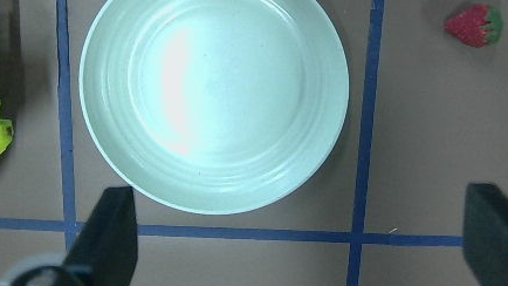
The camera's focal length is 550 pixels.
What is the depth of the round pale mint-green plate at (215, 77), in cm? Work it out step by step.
Real span ≈ 19.7 cm
Opposite edges: (80, 83), (348, 83)
Span in the image = 348 - 80 = 268 px
Depth = focal length × real span / span in the image = 550 × 19.7 / 268 = 40.4 cm
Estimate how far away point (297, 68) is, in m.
0.416
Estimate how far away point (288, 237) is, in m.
0.457
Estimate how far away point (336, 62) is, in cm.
40.4
